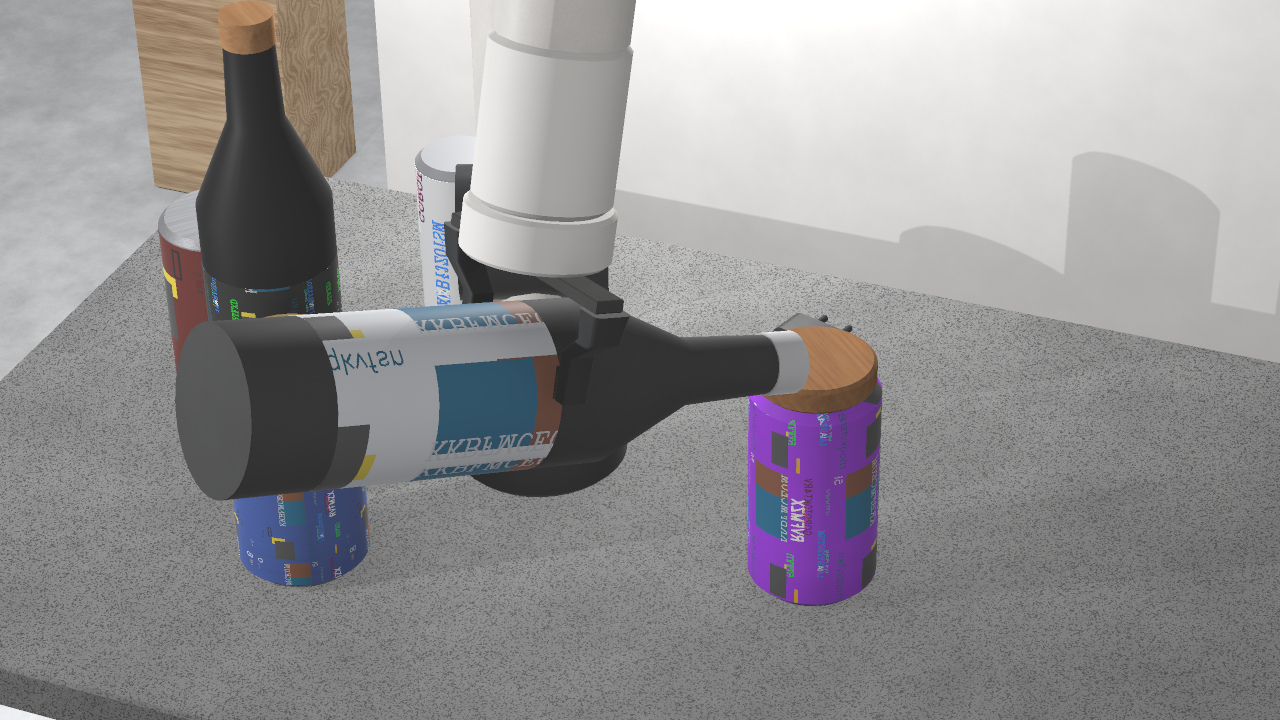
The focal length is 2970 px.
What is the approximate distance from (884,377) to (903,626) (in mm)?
245

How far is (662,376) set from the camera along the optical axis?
134.4cm

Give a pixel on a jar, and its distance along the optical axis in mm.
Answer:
(817, 475), 1585 mm

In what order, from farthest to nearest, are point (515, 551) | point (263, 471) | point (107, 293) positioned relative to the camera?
point (107, 293), point (515, 551), point (263, 471)

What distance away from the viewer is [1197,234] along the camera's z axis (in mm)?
2099

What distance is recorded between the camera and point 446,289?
5.983 feet

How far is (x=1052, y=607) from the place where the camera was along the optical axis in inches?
64.43

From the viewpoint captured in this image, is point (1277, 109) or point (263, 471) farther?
point (1277, 109)

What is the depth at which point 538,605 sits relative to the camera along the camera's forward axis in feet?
5.40

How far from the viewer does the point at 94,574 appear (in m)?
1.68

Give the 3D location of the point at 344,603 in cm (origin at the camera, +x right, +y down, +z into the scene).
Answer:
(-16.4, 13.5, 165.0)

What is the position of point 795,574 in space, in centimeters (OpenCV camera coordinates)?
(8.5, 11.7, 162.3)

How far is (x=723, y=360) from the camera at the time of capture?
4.521ft

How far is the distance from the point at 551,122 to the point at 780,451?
14.55 inches

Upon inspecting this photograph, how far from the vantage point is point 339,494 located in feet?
5.36

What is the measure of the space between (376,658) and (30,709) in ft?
0.63

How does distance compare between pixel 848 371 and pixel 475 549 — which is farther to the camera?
pixel 475 549

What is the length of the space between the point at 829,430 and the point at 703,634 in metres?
0.14
